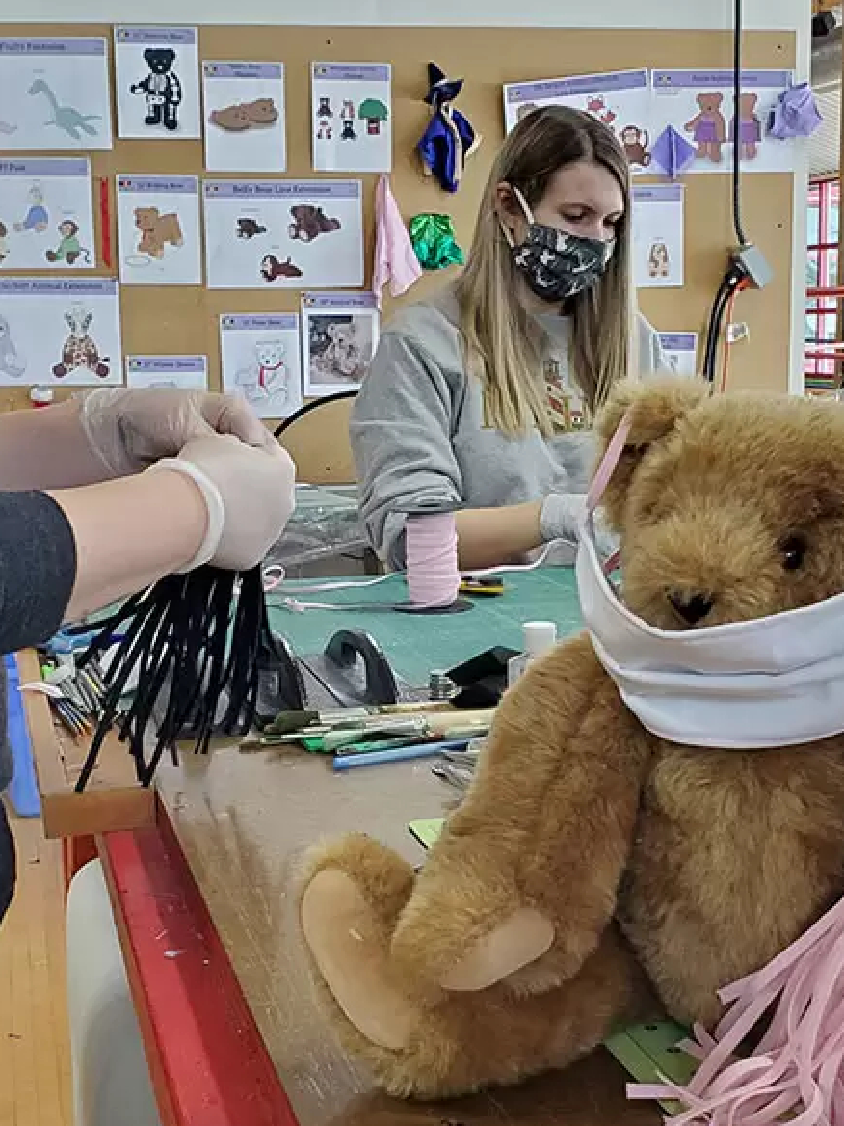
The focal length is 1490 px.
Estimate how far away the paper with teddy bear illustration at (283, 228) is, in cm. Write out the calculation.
Edge pixels: (203, 235), (364, 235)
Real size ≈ 35.2 cm
Apparent size = 364 - 203 = 161 px
Depth = focal length · real size / apparent size = 1490 · 35.2 / 161 = 325.8 cm
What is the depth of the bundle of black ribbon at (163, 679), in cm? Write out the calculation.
Edge pixels: (149, 590), (149, 786)
Real size ≈ 12.5 cm
Apparent size = 786 - 590 = 196 px
Depth = focal length · real size / apparent size = 1490 · 12.5 / 196 = 95.0 cm
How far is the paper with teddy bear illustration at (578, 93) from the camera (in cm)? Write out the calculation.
Edge pixels: (503, 122), (653, 122)
Real size ≈ 33.0 cm
Apparent size = 653 - 503 = 150 px
Depth = focal length · real size / apparent size = 1490 · 33.0 / 150 = 327.8 cm
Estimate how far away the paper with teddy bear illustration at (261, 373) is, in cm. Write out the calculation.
Edge pixels: (261, 313), (262, 420)
Real size ≈ 23.6 cm
Apparent size = √((262 - 261)² + (420 - 313)²) = 107 px
Depth = focal length · real size / apparent size = 1490 · 23.6 / 107 = 328.6 cm
